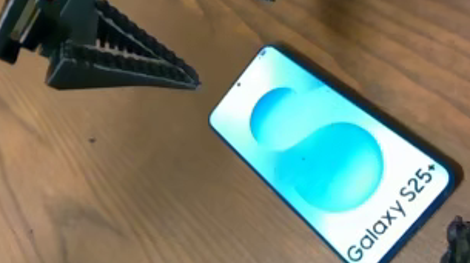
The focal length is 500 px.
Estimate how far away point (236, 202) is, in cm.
33.6
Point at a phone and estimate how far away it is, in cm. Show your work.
Location: (359, 176)
Edges: (285, 199), (371, 105)
Span in the image = √((371 − 285)² + (199 − 105)²) = 127 px
Actual span ≈ 7.7 cm
Distance = focal length × actual span / span in the image = 500 × 7.7 / 127 = 30.3 cm
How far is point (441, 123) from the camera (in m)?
0.27
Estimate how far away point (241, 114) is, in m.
0.35
